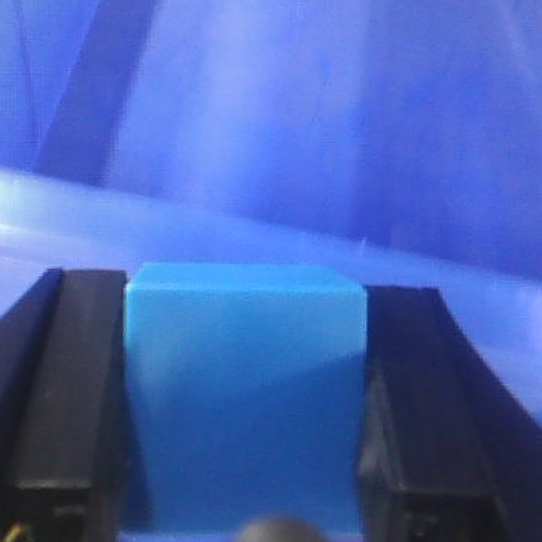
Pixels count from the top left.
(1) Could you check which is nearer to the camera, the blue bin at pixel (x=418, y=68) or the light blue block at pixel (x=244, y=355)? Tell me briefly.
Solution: The light blue block, it seems.
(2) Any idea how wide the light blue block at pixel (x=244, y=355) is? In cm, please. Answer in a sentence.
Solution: I'd put it at 3.1 cm.
